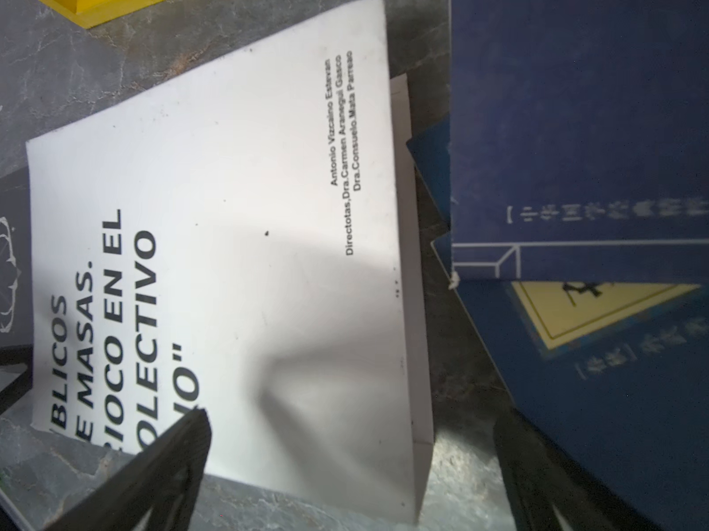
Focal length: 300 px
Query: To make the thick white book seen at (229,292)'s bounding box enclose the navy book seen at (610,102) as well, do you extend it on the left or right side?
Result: right
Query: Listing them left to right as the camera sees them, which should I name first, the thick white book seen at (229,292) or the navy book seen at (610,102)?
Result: the thick white book
